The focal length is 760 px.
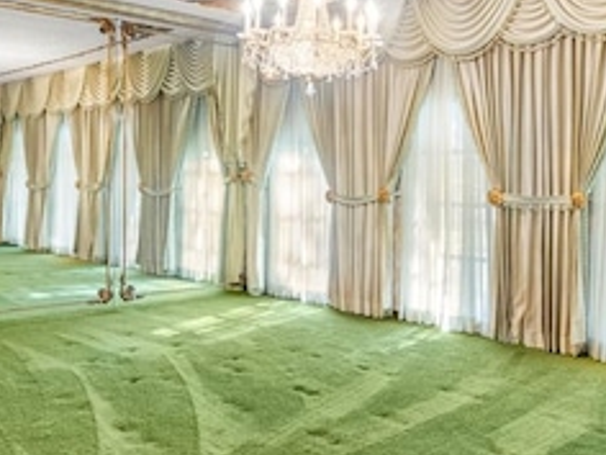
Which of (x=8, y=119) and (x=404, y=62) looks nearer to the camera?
(x=404, y=62)

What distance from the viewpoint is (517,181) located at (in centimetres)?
518

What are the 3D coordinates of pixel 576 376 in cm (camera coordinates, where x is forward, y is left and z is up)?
(439, -162, -88)

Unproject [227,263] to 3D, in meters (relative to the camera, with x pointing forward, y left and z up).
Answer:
(7.94, 0.72, -0.35)

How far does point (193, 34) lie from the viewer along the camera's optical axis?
7639 millimetres

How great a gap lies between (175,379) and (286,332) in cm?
130

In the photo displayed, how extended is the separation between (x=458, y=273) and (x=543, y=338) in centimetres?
90

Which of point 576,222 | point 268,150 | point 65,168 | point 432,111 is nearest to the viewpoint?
point 576,222

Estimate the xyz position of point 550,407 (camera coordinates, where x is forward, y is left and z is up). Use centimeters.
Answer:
(386, -129, -92)

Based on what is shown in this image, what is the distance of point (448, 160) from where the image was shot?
5.76 meters

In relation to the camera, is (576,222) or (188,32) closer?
(576,222)

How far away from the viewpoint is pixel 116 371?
485 cm

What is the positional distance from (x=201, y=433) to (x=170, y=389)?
77 centimetres

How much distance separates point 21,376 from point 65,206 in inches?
256

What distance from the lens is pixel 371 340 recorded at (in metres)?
5.41

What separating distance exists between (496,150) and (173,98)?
181 inches

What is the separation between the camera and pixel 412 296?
6052 mm

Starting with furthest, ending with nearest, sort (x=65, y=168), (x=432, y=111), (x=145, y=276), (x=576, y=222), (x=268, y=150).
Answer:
(x=65, y=168), (x=145, y=276), (x=268, y=150), (x=432, y=111), (x=576, y=222)

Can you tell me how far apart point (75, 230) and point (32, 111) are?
6.64 feet

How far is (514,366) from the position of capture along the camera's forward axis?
183 inches

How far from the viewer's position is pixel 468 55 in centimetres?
543

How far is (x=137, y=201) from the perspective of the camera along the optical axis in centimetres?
953
